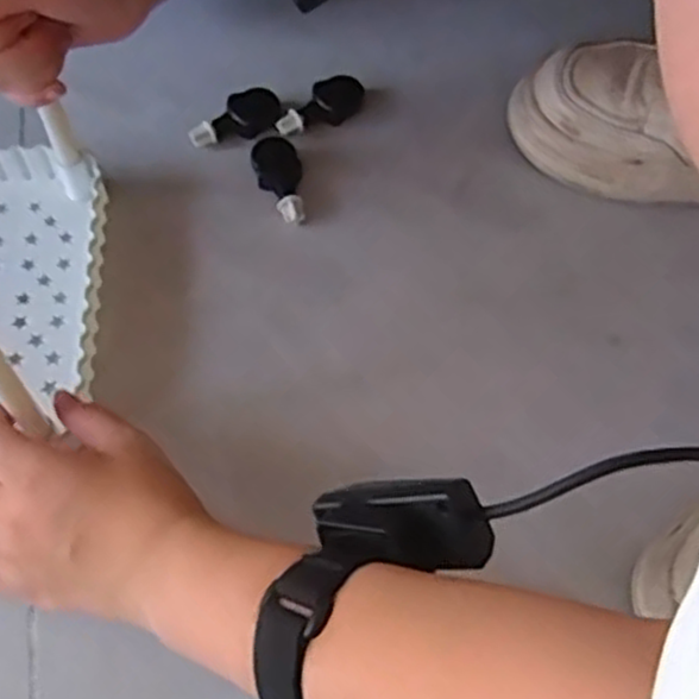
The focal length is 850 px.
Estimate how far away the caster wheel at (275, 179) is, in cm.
53.9
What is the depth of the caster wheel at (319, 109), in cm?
57.1
